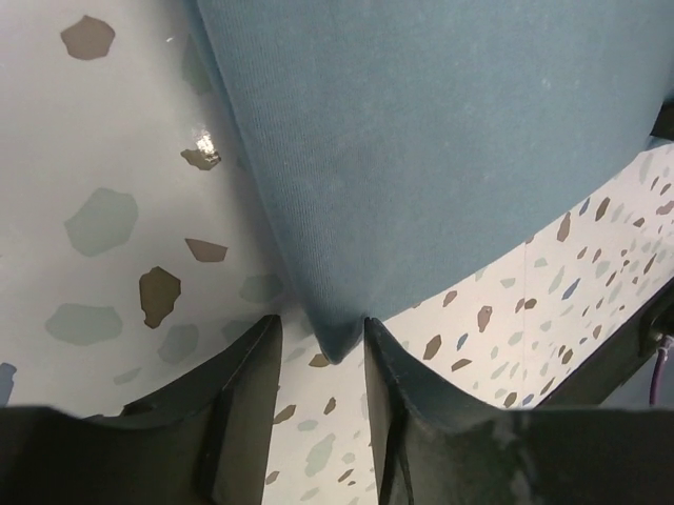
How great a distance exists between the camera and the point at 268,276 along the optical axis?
5.54 inches

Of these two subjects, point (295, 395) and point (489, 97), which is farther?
point (295, 395)

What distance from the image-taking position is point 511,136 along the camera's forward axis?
0.541 feet

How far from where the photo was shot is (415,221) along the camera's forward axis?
0.16 meters

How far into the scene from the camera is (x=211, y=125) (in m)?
0.11

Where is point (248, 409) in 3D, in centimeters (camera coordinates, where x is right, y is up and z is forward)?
(-2.2, -3.5, 9.4)

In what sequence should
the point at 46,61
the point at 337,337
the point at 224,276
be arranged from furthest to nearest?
1. the point at 337,337
2. the point at 224,276
3. the point at 46,61

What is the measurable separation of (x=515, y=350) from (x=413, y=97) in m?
0.21

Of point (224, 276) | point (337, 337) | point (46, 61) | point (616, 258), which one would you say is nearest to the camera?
point (46, 61)

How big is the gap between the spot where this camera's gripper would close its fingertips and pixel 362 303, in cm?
2.0

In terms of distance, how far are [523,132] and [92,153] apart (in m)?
0.15

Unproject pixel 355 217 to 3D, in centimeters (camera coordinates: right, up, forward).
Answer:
(0.4, 1.3, 14.0)

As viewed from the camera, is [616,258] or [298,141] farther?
[616,258]

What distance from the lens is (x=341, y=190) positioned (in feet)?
0.43

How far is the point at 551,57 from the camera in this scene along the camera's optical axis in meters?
0.16

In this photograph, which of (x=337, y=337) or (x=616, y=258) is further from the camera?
(x=616, y=258)

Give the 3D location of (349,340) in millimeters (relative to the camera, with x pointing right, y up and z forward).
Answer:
(2, -34, 166)

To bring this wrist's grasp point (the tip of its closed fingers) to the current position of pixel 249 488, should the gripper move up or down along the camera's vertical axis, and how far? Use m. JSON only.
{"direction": "down", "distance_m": 0.030}

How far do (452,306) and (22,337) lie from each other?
176 mm

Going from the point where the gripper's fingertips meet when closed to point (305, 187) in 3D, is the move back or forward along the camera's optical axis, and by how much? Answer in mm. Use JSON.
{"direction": "back", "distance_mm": 23}

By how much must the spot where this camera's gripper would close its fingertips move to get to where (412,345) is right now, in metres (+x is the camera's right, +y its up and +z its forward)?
(0.043, -0.021, 0.060)

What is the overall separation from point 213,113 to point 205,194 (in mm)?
22

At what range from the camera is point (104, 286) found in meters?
0.11

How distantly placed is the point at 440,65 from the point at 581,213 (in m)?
0.16

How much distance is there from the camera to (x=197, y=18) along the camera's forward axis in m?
0.10

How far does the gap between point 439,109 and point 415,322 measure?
10.2cm

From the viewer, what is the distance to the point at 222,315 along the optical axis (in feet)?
0.45
